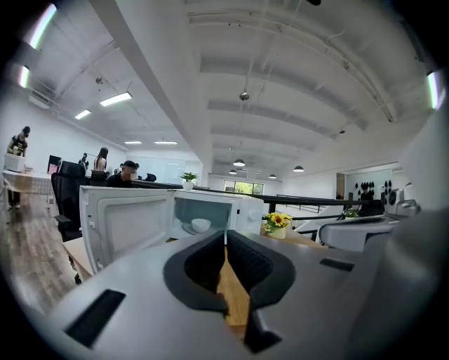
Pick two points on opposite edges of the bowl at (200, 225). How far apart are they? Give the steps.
Real size ≈ 9.3 cm
Opposite edges: (191, 226), (210, 226)
Apparent size = 210 − 191 = 19 px
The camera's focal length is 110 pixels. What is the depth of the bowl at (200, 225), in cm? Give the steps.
Distance from the camera = focal length × real size ÷ apparent size = 110 × 9.3 ÷ 19 = 53.8 cm
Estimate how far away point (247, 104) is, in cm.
283.8
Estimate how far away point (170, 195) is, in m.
0.444
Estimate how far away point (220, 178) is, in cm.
602.4
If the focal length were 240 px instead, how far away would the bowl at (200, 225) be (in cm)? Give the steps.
Distance from the camera = focal length × real size ÷ apparent size = 240 × 9.3 ÷ 19 = 117.5 cm
